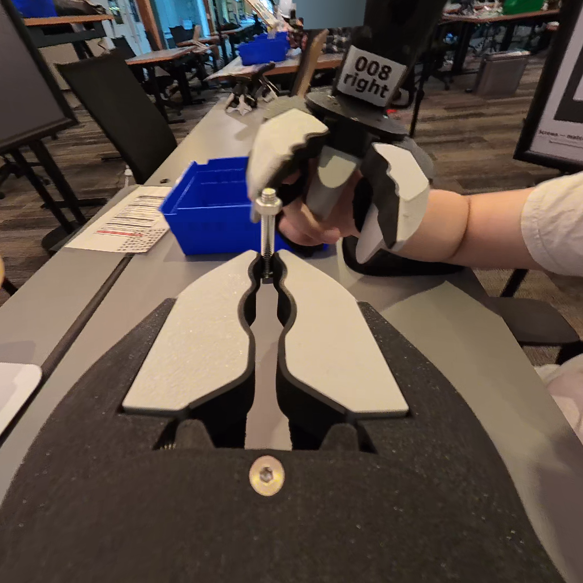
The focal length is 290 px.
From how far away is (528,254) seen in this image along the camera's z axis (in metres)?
0.350

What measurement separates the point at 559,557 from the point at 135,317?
492mm

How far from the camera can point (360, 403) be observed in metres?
0.069

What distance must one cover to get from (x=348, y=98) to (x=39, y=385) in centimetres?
46.8

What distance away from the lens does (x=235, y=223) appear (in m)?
0.462

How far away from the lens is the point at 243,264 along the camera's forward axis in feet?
0.369

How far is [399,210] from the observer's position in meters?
0.125

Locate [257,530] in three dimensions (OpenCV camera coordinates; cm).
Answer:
(-0.5, 3.5, 4.6)

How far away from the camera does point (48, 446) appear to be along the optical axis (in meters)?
0.055

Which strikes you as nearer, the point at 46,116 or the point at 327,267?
the point at 327,267

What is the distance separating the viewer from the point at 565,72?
55.8cm

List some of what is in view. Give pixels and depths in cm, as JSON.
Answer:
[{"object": "framed sign", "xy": [580, 74], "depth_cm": 54.5}, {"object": "blue bin", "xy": [209, 210], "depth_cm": 44.0}, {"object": "printed sheet", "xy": [133, 224], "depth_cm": 61.0}, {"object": "black chair", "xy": [118, 112], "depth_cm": 101.4}, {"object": "nut", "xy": [266, 203], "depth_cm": 11.1}, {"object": "grey table", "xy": [148, 277], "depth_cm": 48.4}]

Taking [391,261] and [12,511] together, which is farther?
[391,261]

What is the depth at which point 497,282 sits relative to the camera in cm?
139.9

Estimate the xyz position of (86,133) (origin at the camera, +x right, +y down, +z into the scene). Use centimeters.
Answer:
(-297.9, -229.4, 383.6)

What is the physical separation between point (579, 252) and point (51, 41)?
275.9 cm

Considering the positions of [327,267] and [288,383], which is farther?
[327,267]

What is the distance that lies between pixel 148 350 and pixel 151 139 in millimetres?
1408
